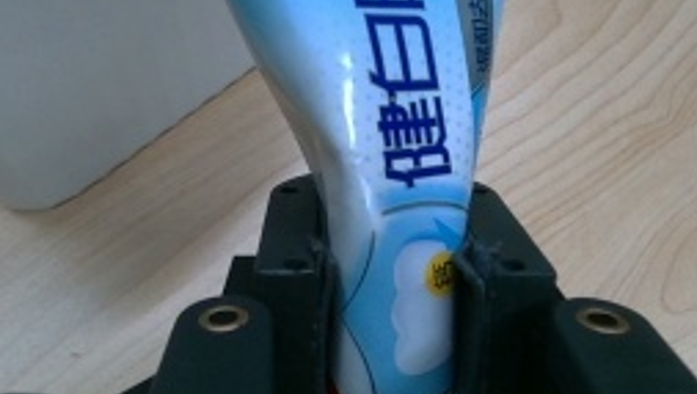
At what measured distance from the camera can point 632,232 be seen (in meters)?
0.235

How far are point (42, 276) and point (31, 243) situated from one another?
14 mm

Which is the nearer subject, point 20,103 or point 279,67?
point 279,67

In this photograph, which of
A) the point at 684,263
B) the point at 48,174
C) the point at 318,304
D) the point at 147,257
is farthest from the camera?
the point at 684,263

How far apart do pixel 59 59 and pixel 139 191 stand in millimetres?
74

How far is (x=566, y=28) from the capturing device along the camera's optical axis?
0.904ft

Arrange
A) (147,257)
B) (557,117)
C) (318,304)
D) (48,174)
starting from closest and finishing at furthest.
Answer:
(318,304) < (48,174) < (147,257) < (557,117)

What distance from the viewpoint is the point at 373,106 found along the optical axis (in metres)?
0.082

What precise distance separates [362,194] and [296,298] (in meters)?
0.017

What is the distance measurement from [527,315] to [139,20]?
0.136 m

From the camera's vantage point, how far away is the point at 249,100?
0.242m

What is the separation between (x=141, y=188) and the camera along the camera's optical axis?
22.0 cm

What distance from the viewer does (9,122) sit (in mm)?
159

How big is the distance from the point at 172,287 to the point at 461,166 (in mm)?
147

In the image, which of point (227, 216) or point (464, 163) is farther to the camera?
point (227, 216)

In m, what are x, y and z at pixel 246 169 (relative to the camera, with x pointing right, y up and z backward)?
(-0.039, 0.011, -0.229)

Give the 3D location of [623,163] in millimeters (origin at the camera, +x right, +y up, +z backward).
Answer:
(112, 13, -248)

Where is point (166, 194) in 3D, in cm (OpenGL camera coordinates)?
(-6.8, 0.1, -22.1)

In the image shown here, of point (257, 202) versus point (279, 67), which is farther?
point (257, 202)

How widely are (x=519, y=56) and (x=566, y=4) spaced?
42 mm

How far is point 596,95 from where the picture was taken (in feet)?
0.857

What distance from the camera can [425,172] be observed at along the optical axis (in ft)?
0.277

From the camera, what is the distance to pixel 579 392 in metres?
0.064
